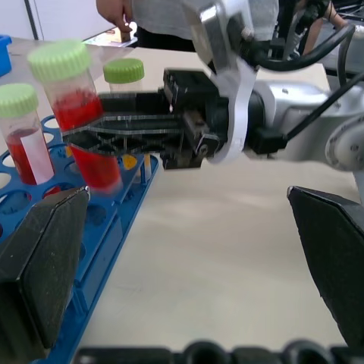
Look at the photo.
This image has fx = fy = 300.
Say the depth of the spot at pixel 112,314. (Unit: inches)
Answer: roughly 8.0 inches
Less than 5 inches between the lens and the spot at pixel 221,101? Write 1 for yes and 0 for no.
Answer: 0
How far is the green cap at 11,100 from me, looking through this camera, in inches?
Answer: roughly 7.5 inches
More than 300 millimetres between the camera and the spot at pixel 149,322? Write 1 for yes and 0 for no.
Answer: 0
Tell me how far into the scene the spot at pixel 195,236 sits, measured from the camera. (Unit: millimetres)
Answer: roughly 259 millimetres
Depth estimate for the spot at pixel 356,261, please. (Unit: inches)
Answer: roughly 2.8 inches
